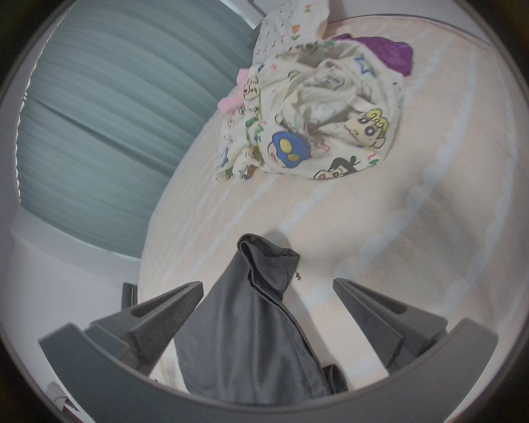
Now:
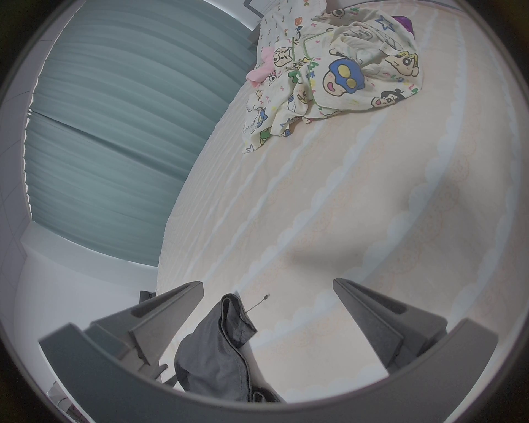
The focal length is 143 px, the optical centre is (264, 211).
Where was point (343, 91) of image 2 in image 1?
[283, 165]
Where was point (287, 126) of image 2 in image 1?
[245, 172]
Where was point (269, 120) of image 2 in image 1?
[230, 162]
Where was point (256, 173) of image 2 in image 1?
[219, 209]
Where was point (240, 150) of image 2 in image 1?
[213, 174]
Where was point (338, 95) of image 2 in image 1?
[280, 166]
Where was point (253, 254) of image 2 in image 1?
[208, 284]
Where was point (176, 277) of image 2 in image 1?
[155, 279]
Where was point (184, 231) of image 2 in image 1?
[164, 236]
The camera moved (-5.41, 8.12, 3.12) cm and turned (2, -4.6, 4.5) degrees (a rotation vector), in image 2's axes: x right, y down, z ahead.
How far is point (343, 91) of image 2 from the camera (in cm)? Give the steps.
Same point in image 1: (283, 165)
Lens distortion: too large to triangulate
Depth ≈ 10.9 cm
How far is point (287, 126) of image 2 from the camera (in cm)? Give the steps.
Same point in image 1: (245, 172)
Lens distortion: too large to triangulate
Depth ≈ 20.8 cm
